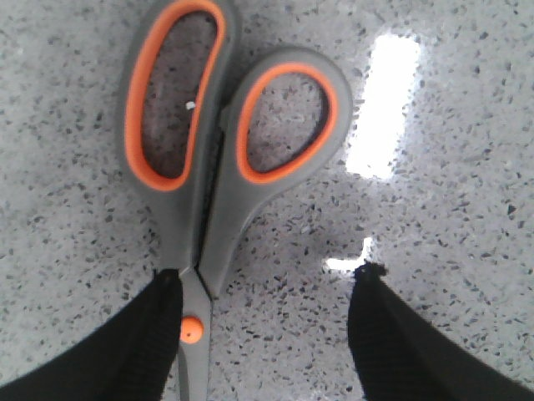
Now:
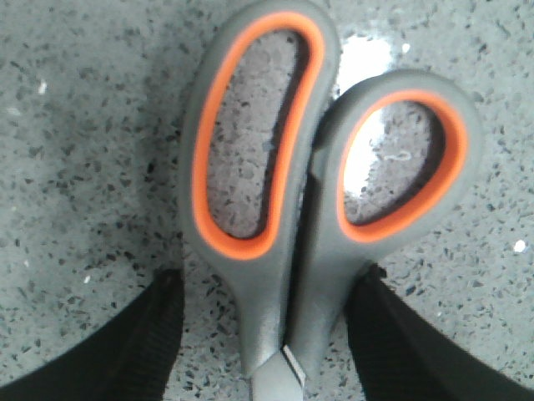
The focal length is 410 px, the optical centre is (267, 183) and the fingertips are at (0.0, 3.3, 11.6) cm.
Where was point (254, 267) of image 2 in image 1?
[173, 198]
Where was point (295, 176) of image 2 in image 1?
[204, 126]
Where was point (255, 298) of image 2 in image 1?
[173, 224]
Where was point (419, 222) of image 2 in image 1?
[301, 170]
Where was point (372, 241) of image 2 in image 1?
[264, 183]
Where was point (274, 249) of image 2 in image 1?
[188, 184]
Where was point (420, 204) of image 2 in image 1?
[304, 155]
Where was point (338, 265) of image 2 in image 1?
[237, 201]
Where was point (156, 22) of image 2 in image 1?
[106, 3]
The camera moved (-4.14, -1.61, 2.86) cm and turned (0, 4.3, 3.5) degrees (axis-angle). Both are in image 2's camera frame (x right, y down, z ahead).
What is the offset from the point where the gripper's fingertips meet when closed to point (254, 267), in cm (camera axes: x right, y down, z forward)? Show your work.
Same point in image 1: (173, 198)
Lens distortion: small
With the camera's turn undone = (173, 198) rotated by (0, -4.3, -3.5) degrees = (141, 205)
Shift in x = 141 - 254 = -113 px
Pixels from centre = 141 - 267 = -126 px
Depth = (focal length · move right - pixels from centre · move ahead) / shift = (410 · (-4.14) - (-126) · 2.86) / (-113) = (-1697.4 - (-360.36)) / (-113) = -1337.04 / (-113) = 11.8 cm
Right of the camera = (x - centre x) · depth / focal length = (254 - 267) · 11.8 / 410 = -0.4 cm
Down from the camera = (y - centre y) · depth / focal length = (267 - 183) · 11.8 / 410 = 2.4 cm
From the fingertips = (right, down, depth) - fingertips = (-0.4, 2.4, 11.8) - (0.0, 3.3, 11.6) = (-0.4, -0.9, 0.2) cm
Would closing now pinch that exact spot? maybe
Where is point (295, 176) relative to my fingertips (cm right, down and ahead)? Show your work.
Same point in image 1: (204, 126)
Lens distortion: small
With the camera's turn undone = (204, 126) rotated by (0, -4.3, -3.5) degrees = (169, 130)
Shift in x = 169 - 295 = -126 px
Pixels from centre = 169 - 267 = -98 px
Depth = (focal length · move right - pixels from centre · move ahead) / shift = (410 · (-4.14) - (-98) · 2.86) / (-126) = (-1697.4 - (-280.28)) / (-126) = -1417.12 / (-126) = 11.2 cm
Right of the camera = (x - centre x) · depth / focal length = (295 - 267) · 11.2 / 410 = 0.8 cm
Down from the camera = (y - centre y) · depth / focal length = (176 - 183) · 11.2 / 410 = -0.2 cm
From the fingertips = (right, down, depth) - fingertips = (0.8, -0.2, 11.2) - (0.0, 3.3, 11.6) = (0.8, -3.5, -0.4) cm
Would closing now pinch that exact spot? no
